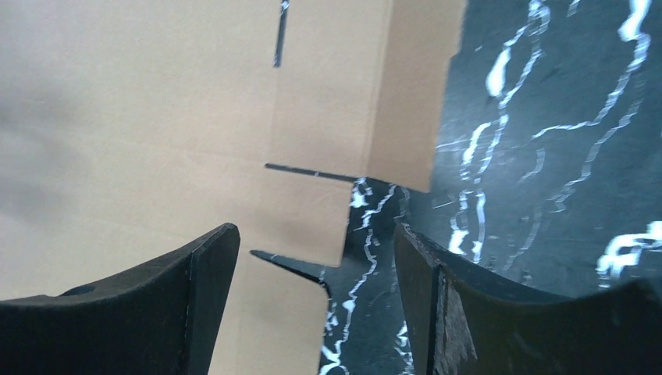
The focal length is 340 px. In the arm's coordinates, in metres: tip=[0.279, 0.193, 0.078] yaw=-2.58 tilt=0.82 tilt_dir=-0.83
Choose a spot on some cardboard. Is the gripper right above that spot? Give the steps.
Cardboard: pixel (152, 109)
Where the gripper would land: (338, 211)
Gap right in the image ≈ -0.123 m
Gap up in the image ≈ 0.067 m
Image right, in the arm's axes = (cos(yaw), sin(yaw)) = (cos(-2.58), sin(-2.58)) = (-0.846, -0.533)
Image up, in the arm's axes = (-sin(yaw), cos(yaw)) = (0.533, -0.846)
Move = gap right × image right + gap up × image up = -0.123 × (-0.846, -0.533) + 0.067 × (0.533, -0.846) = (0.140, 0.009) m
New position = tip + move = (0.279, 0.193) + (0.140, 0.009) = (0.419, 0.202) m
Length of the move = √(0.140² + 0.009²) = 0.140 m
Lined up (within 0.02 m)? 0.140 ≥ 0.02, so no
